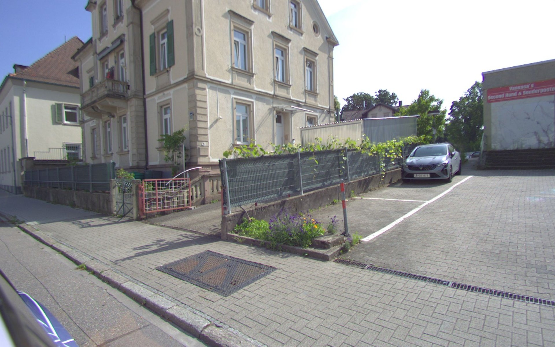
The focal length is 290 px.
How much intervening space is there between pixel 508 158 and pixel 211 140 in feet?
45.7

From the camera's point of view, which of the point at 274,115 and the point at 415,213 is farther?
the point at 274,115

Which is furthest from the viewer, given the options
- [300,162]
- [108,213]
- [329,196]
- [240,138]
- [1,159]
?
[1,159]

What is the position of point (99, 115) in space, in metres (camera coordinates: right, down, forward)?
(-11.03, -3.54, 18.36)

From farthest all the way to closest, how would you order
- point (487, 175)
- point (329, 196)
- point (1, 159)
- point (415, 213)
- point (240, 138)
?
point (1, 159) > point (240, 138) > point (487, 175) > point (329, 196) > point (415, 213)

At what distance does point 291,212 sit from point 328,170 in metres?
2.12

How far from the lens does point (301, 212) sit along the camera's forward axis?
7.43 metres

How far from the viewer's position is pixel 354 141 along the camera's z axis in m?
9.44

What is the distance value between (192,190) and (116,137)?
973 centimetres

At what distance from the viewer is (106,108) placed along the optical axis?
16428 mm

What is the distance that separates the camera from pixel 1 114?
95.2 feet

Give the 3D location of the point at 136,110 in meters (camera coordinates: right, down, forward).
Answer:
(-7.20, -3.16, 15.22)

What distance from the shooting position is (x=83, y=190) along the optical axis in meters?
12.4

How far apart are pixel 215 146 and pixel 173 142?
6.05 feet

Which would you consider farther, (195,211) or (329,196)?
(195,211)

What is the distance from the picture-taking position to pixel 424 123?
15431mm

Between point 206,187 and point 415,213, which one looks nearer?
point 415,213

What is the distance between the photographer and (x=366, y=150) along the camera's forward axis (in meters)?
9.82

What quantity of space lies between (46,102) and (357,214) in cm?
2905

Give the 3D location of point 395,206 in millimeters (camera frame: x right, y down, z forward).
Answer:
(3091, 829, 7313)

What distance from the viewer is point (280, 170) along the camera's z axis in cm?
713

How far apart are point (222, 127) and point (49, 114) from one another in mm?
20916

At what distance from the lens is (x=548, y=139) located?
1494 centimetres
